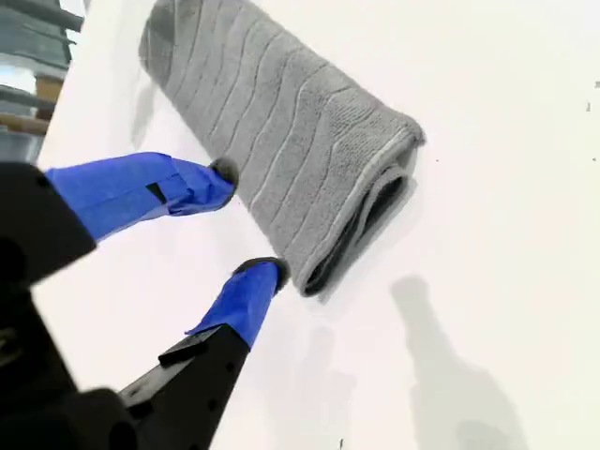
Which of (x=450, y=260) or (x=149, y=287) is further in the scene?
(x=149, y=287)

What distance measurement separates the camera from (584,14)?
16.5cm

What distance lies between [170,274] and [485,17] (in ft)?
1.055

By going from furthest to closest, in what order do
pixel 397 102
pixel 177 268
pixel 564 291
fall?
1. pixel 177 268
2. pixel 397 102
3. pixel 564 291

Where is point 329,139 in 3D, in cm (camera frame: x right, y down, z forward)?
(1.5, -4.9, 24.2)

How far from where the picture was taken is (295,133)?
0.264m

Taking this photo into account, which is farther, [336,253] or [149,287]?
[149,287]

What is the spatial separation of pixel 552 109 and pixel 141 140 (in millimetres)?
415

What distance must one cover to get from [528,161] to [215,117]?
0.238 meters

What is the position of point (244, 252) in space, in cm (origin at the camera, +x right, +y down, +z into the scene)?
(-4.4, 2.1, 31.4)

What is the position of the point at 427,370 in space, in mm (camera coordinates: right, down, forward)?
(59, 69, 201)

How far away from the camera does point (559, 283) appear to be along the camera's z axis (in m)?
0.164

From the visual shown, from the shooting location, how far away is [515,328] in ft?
0.572

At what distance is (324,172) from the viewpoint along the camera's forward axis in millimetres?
243

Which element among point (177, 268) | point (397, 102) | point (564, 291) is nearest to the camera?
point (564, 291)

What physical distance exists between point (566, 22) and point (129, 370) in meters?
0.457

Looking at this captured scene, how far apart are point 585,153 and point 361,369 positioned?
0.146 m

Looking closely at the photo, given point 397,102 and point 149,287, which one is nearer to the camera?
point 397,102

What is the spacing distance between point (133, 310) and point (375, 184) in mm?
335

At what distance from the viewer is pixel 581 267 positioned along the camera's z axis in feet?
0.523

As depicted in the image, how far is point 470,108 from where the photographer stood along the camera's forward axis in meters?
0.198

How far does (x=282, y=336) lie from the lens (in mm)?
274

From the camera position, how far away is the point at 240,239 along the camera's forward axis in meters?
0.320
